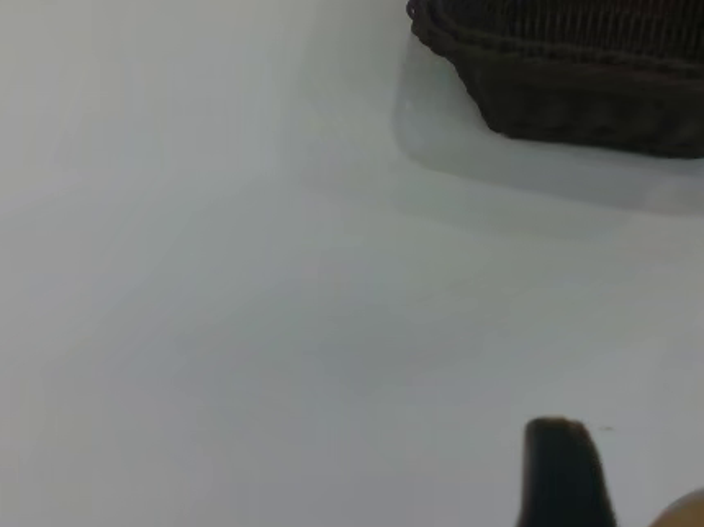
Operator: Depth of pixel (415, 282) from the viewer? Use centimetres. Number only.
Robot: 51.5
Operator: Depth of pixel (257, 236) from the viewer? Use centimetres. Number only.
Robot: 53.5
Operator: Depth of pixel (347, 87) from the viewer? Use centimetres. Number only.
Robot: 57.6
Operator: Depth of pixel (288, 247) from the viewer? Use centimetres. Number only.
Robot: 53.0
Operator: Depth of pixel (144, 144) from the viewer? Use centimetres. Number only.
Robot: 56.8
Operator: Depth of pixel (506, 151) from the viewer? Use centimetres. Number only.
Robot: 54.8
